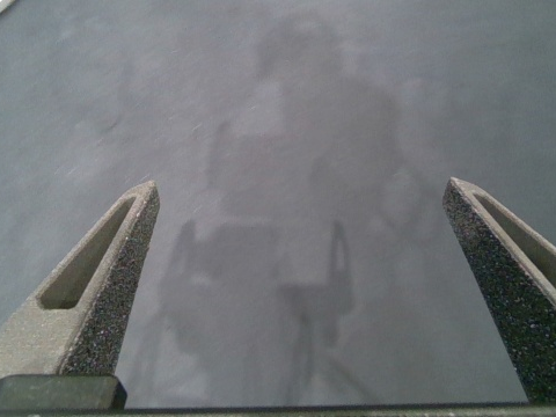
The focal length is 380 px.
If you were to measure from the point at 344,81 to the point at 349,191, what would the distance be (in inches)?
3.12

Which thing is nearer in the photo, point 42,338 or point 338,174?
point 42,338

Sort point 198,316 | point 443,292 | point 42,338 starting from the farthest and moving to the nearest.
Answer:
point 443,292 → point 198,316 → point 42,338

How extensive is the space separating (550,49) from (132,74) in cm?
31.2

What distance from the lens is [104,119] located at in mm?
250

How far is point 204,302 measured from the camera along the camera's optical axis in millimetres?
253

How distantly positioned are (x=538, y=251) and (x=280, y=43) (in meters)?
0.22

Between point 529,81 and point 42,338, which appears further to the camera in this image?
point 529,81

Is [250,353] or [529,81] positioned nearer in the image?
[250,353]

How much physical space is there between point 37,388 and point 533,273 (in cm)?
10.0

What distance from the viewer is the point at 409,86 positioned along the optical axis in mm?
276

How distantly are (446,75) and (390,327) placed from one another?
0.617 ft

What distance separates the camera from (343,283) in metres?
0.26

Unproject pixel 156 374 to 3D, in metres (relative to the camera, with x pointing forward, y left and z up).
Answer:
(0.248, 0.081, -0.111)

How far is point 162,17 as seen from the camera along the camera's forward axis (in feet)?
0.84

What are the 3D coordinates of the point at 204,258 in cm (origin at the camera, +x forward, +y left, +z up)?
(25.4, 5.0, -3.4)

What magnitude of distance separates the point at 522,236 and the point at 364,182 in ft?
0.57

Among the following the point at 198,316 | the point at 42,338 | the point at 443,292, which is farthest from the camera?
the point at 443,292

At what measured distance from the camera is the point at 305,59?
268 mm

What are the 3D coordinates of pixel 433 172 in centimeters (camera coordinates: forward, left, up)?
(27.6, -11.3, 2.7)

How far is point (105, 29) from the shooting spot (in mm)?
253

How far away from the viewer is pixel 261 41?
26.5 centimetres

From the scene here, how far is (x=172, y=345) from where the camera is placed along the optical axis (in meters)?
0.25
